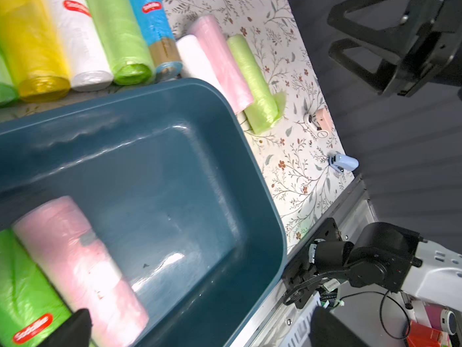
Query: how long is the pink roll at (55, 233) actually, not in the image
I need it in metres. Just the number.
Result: 0.129
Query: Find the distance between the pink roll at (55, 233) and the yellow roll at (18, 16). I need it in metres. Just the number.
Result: 0.182
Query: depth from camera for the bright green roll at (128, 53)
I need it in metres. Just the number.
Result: 0.239
